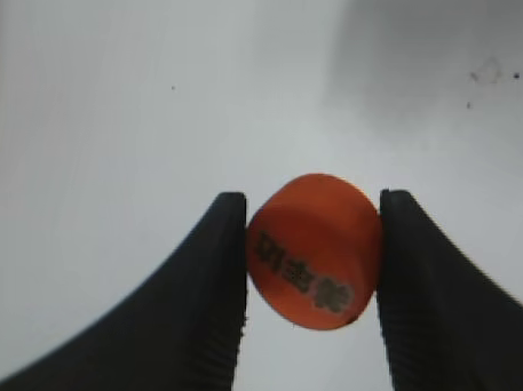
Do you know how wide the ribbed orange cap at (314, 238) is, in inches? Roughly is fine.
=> 1 in
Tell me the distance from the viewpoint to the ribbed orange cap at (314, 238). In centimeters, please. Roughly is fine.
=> 10 cm
